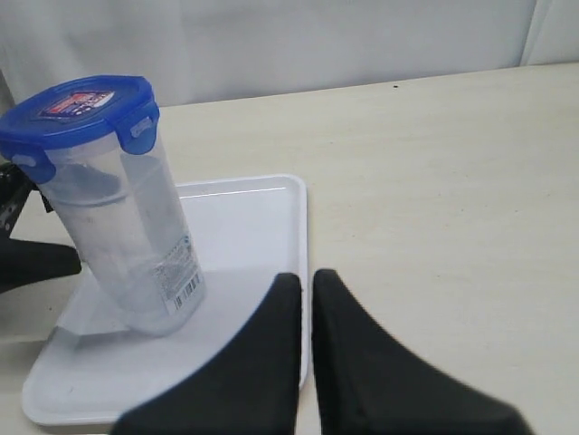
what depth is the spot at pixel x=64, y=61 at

67.2 cm

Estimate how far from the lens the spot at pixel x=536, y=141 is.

48.2 cm

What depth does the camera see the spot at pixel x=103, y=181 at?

24.5 cm

